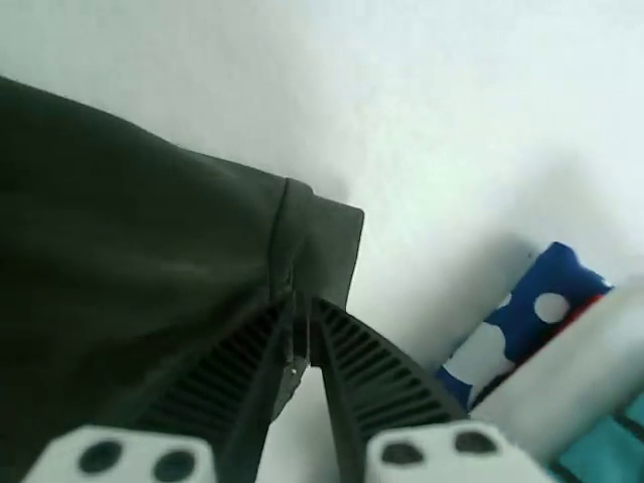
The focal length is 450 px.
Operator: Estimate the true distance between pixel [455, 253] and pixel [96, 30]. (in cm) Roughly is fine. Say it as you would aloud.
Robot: Twelve centimetres.
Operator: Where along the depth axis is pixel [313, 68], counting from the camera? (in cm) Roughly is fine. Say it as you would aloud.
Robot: Thirteen centimetres.
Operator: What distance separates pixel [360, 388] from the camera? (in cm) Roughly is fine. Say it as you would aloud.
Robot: Nine centimetres.
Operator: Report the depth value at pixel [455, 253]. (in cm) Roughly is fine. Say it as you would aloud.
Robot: Fifteen centimetres.
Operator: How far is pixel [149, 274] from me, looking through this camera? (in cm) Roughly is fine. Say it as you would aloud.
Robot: Fourteen centimetres.
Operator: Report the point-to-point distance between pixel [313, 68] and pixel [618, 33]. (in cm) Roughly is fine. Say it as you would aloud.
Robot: Nine centimetres.
